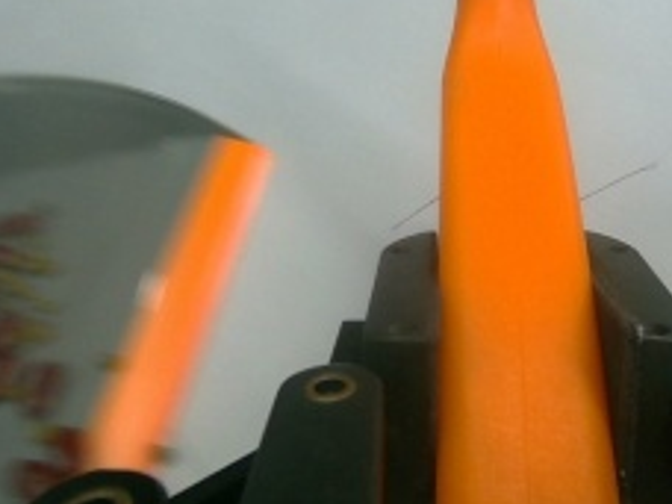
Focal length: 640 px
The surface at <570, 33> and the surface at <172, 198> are 16.5 cm apart.
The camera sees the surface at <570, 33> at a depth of 24.7 cm.
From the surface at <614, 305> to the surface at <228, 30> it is 23.8 cm.
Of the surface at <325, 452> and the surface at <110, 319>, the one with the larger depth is the surface at <110, 319>.
